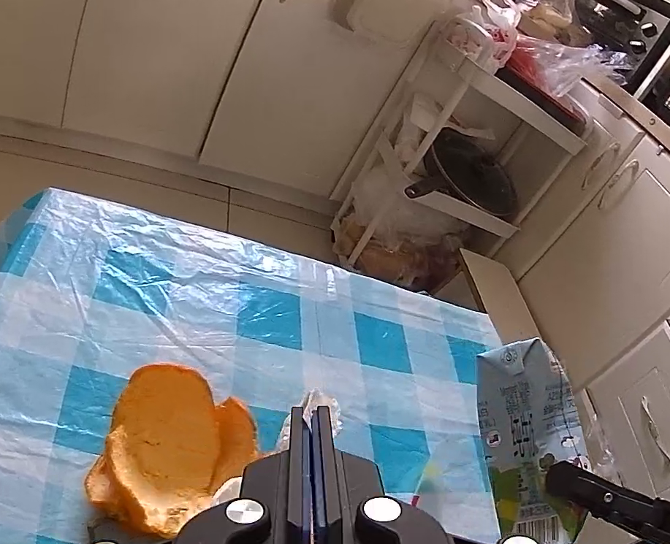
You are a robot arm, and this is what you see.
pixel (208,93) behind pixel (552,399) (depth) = 71.7 centimetres
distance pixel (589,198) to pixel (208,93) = 88.1 centimetres
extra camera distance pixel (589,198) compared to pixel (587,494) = 68.0 centimetres
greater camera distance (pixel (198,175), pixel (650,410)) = pixel (198,175)
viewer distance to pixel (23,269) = 26.7 centimetres
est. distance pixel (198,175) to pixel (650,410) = 114.5 centimetres
